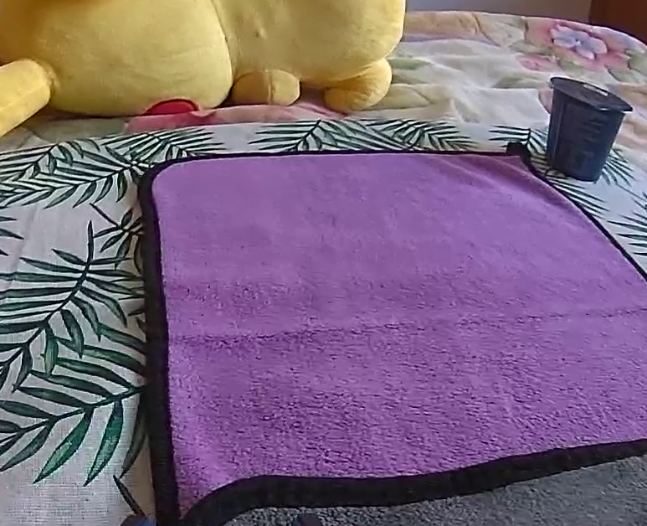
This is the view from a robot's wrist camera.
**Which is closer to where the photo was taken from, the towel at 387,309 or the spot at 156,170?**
It's the towel at 387,309.

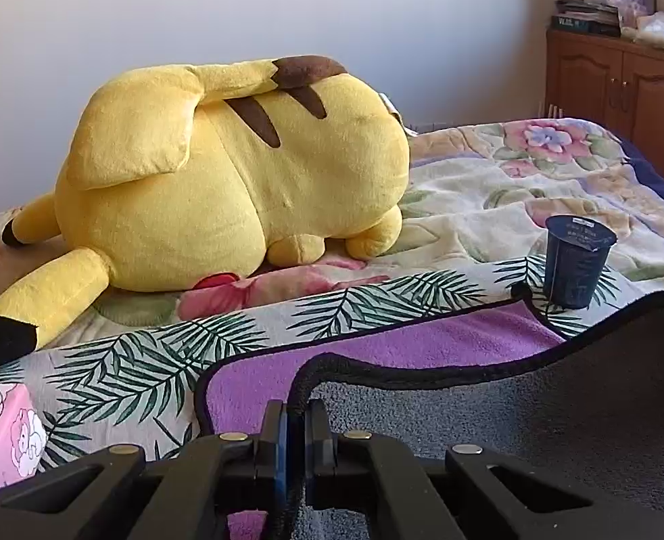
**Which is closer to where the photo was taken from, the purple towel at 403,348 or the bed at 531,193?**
It's the purple towel.

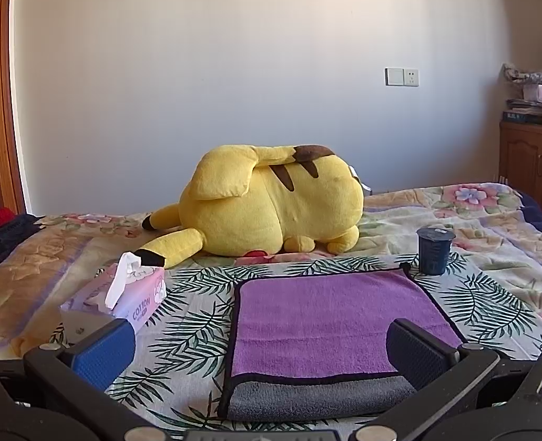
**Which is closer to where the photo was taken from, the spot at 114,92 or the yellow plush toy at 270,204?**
It's the yellow plush toy at 270,204.

